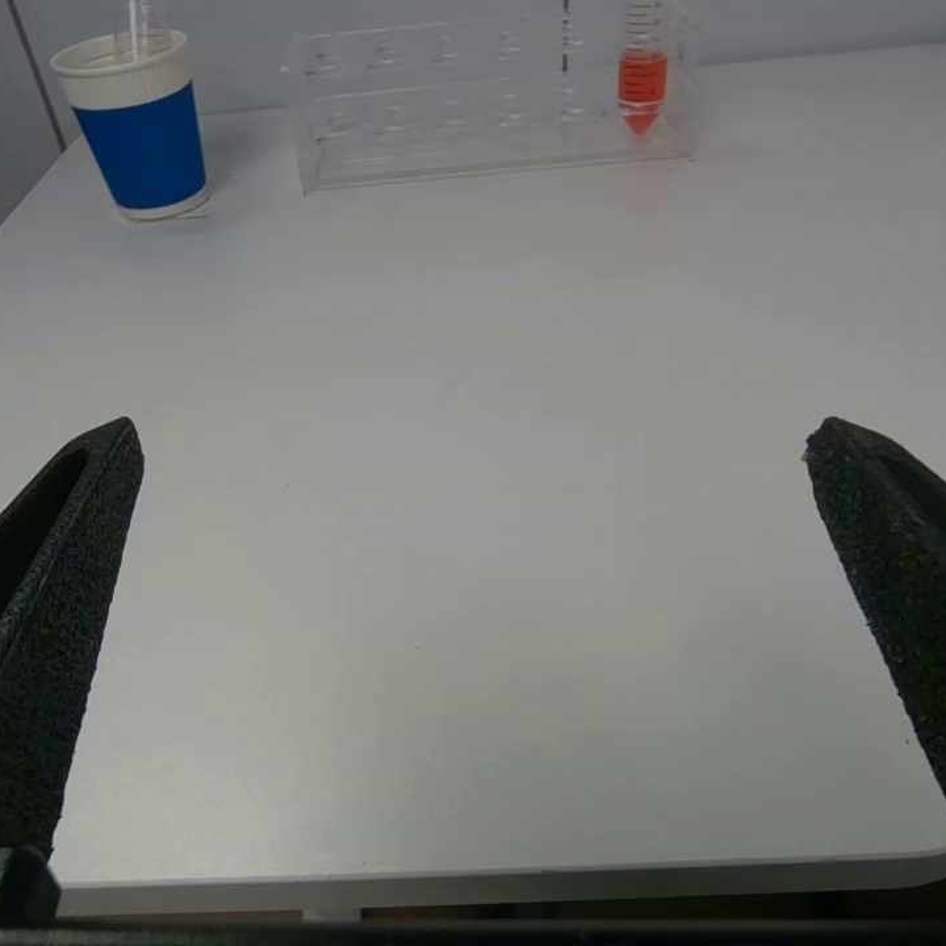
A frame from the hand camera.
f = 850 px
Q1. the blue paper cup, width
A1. 2.6 in.

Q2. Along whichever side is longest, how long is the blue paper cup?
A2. 3.8 in.

